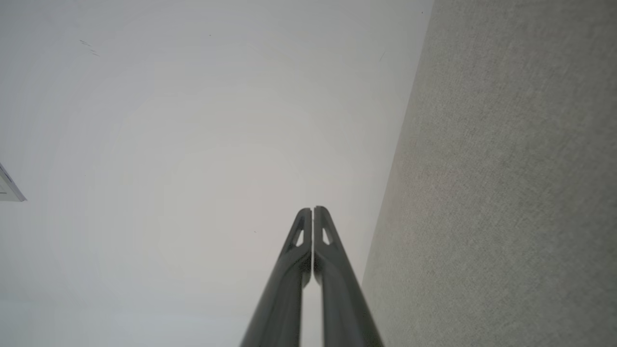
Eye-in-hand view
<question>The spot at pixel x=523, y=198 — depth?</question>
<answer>The distance from the camera to the spot at pixel x=523, y=198 comes out to 6.3 inches.</answer>
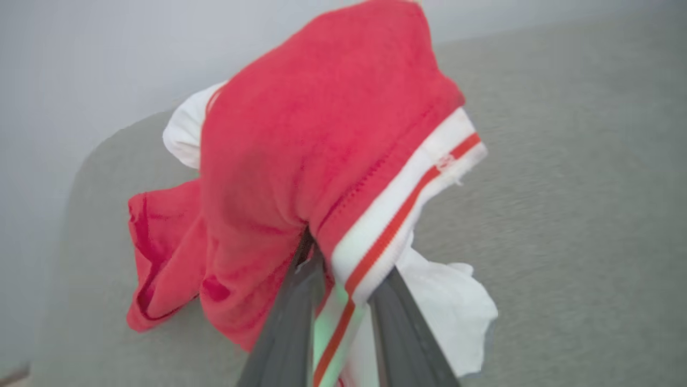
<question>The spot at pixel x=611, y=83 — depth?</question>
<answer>The distance from the camera to the spot at pixel x=611, y=83 comes out to 10.0 inches.</answer>
